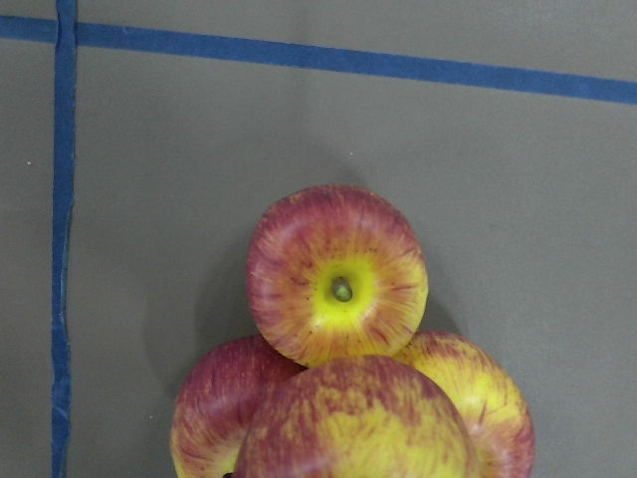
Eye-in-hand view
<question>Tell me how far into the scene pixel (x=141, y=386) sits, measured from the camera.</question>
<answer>About 22.9 centimetres.</answer>
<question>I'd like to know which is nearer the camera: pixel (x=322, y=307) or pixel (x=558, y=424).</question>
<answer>Pixel (x=322, y=307).</answer>
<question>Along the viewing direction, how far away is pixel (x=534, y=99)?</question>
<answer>About 20.9 centimetres.</answer>
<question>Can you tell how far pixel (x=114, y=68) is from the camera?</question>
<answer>About 20.5 centimetres.</answer>
